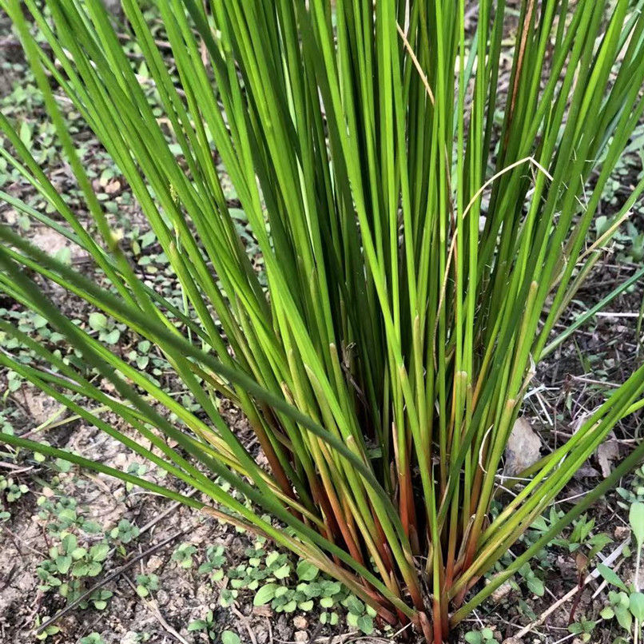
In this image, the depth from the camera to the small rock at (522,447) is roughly 23.7 in.
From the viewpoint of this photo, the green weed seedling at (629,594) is 21.5 in away.
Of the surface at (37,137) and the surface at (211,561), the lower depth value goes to the surface at (211,561).
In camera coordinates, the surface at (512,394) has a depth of 18.8 in.
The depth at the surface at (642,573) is 22.5 in.
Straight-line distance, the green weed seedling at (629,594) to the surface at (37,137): 19.2 in.
